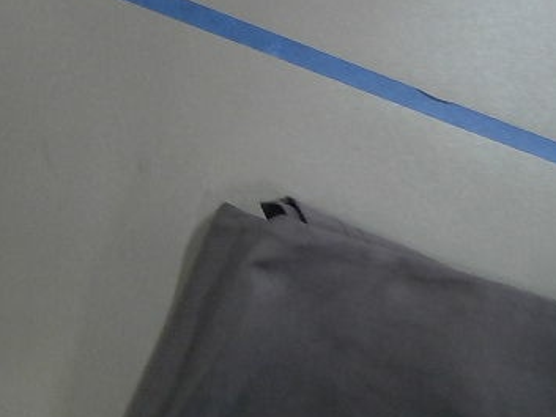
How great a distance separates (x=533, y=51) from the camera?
32.2 centimetres

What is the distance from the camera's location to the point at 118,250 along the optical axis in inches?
10.61

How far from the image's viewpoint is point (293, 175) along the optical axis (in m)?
0.29

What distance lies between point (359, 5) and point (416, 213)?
0.09m

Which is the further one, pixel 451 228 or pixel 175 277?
pixel 451 228

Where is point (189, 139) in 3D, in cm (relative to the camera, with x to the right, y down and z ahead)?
(-3.3, -2.6, 28.4)

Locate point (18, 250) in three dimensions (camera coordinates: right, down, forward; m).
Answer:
(-0.089, 0.015, 0.263)

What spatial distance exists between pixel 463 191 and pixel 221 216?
0.331ft

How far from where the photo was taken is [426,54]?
0.31 metres

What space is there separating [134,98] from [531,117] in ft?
0.55

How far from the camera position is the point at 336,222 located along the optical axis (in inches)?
11.22

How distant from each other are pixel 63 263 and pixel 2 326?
0.092 feet

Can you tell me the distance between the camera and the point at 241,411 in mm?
263

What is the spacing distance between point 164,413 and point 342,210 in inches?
3.89

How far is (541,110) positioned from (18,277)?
8.76 inches

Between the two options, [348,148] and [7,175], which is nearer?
[7,175]

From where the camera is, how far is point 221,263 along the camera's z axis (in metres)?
0.27

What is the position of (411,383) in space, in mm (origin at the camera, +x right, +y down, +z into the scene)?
(51, 66, 276)

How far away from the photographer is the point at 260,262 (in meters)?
0.28

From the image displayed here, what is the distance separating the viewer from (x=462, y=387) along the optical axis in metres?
0.28
